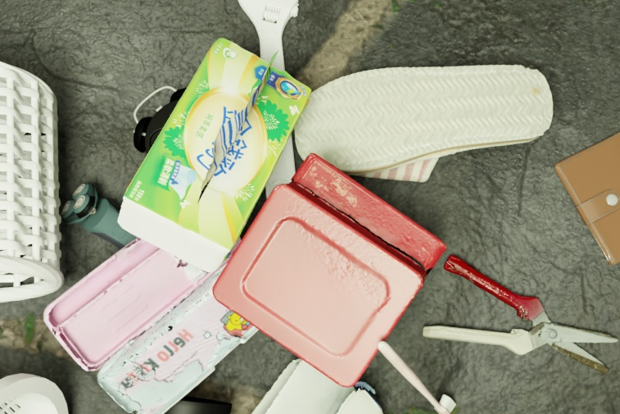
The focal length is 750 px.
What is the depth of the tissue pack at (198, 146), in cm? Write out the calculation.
Edges: (267, 62), (162, 249)
Actual size ≈ 19.1 cm
Size in the image = sqrt((267 - 162)^2 + (249 - 62)^2) = 214 px
Depth = focal length * actual size / size in the image = 750 * 19.1 / 214 = 66.9 cm
